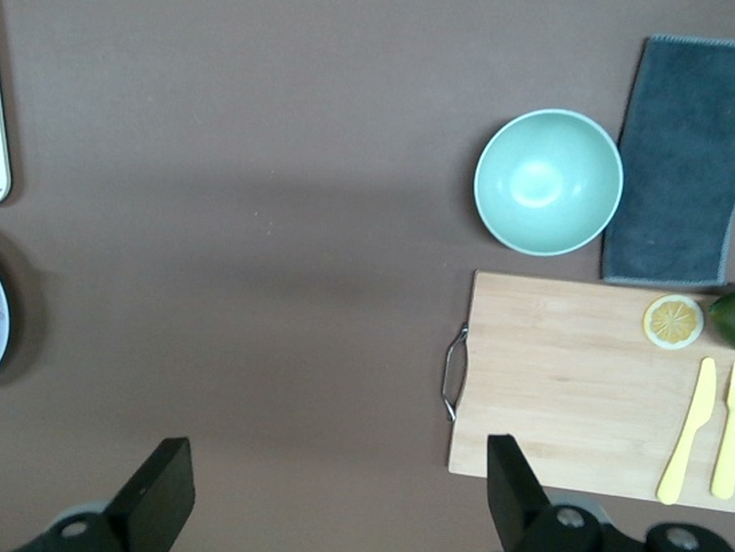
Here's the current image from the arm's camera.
The off-center distance of the pale grained wooden board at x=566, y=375 from the gripper centerline is 219 mm to the right.
The forward distance from the fingertips along the gripper's axis to the pale grained wooden board is 374 mm.
